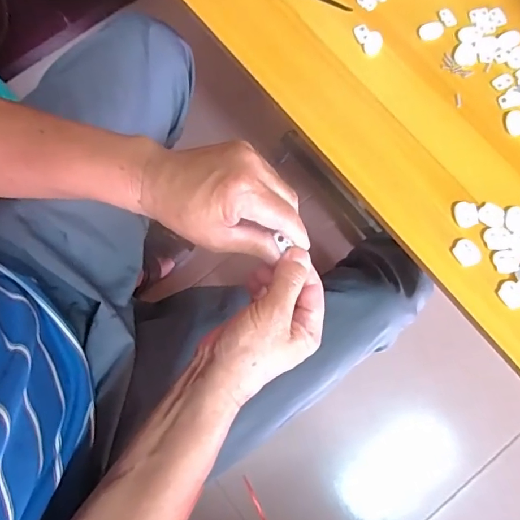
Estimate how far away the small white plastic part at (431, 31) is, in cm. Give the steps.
Endpoints: (417, 31), (444, 31)
True size ~ 2.6 cm
Size in the image = 444 - 417 = 27 px
Focal length ~ 440 px
Distance = focal length * true size / size in the image = 440 * 2.6 / 27 = 42.4 cm
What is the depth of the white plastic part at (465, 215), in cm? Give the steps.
Endpoints: (465, 201), (465, 228)
True size ~ 2.4 cm
Size in the image = 228 - 201 = 27 px
Distance = focal length * true size / size in the image = 440 * 2.4 / 27 = 39.1 cm
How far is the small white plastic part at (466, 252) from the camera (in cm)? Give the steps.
Endpoints: (455, 241), (477, 264)
True size ~ 2.8 cm
Size in the image = sqrt((477 - 455)**2 + (264 - 241)**2) = 32 px
Distance = focal length * true size / size in the image = 440 * 2.8 / 32 = 38.5 cm
